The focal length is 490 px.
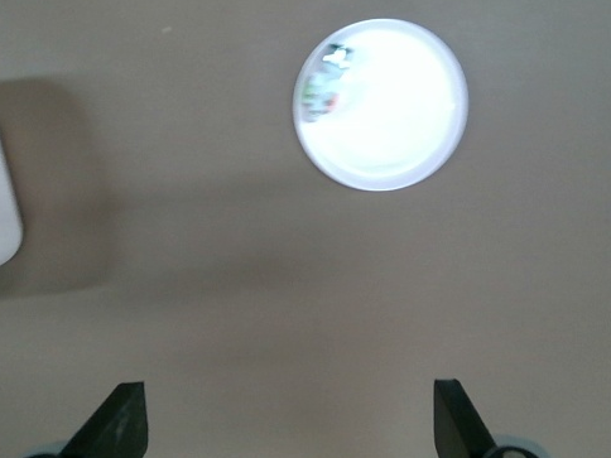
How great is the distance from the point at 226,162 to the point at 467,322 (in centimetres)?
34.8

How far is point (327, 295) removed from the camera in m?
0.597

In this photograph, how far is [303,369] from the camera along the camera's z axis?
62.1 cm

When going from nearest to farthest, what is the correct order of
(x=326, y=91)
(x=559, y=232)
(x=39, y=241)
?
1. (x=326, y=91)
2. (x=559, y=232)
3. (x=39, y=241)

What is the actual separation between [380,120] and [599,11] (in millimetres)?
260

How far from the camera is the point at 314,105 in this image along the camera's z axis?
511mm

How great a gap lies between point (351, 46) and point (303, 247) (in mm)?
236

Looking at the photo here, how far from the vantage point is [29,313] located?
62.8 centimetres

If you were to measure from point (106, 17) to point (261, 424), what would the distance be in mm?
526

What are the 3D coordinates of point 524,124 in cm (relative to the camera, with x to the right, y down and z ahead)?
(24.6, -11.8, 53.5)

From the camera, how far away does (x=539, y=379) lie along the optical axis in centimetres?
60.4

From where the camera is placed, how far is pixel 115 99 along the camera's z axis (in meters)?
0.560

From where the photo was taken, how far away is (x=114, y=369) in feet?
2.092

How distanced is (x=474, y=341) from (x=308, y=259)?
0.747 ft

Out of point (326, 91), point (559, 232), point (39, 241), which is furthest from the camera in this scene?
point (39, 241)

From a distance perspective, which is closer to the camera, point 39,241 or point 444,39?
point 444,39

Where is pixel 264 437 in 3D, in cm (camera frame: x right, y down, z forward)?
(-5.3, 27.1, 64.6)

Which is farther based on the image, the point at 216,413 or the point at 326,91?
the point at 216,413

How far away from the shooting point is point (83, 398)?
65.0cm

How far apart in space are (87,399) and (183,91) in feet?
1.367

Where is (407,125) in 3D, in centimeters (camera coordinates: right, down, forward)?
(11.4, -11.7, 54.2)

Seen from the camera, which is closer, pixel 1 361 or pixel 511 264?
pixel 511 264

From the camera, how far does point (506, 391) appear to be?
24.02 inches
